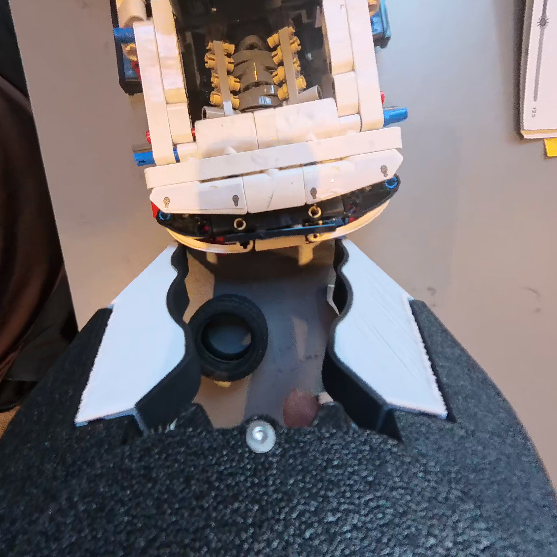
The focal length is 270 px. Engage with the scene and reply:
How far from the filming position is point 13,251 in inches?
7.34

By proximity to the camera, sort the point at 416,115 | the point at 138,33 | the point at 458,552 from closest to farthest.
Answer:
the point at 458,552 → the point at 138,33 → the point at 416,115

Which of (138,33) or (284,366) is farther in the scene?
(284,366)

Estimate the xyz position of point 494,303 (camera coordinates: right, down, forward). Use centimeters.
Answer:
(12.3, 1.4, 16.2)

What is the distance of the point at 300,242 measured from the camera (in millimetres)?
128

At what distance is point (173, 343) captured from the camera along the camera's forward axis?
0.07 metres

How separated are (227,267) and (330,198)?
0.236 ft

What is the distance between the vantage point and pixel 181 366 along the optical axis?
6.9 centimetres

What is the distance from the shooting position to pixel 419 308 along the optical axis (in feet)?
0.30

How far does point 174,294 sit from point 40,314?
0.701 feet

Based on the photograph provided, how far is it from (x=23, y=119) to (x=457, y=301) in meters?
0.35

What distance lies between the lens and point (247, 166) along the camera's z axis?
0.10 metres

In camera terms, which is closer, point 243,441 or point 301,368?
point 243,441

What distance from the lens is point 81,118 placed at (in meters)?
0.14

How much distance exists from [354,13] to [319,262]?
10.8 cm

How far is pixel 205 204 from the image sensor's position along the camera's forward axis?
0.10 m

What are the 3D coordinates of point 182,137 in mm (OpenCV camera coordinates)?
(-39, -57, 103)

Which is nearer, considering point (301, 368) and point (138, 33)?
point (138, 33)

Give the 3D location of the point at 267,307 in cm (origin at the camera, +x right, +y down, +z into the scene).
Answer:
(-0.7, 1.7, 15.8)

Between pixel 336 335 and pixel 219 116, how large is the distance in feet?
0.33

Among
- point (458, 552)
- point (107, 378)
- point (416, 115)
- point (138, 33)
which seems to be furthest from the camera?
point (416, 115)

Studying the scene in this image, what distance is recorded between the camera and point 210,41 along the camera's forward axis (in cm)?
10.5
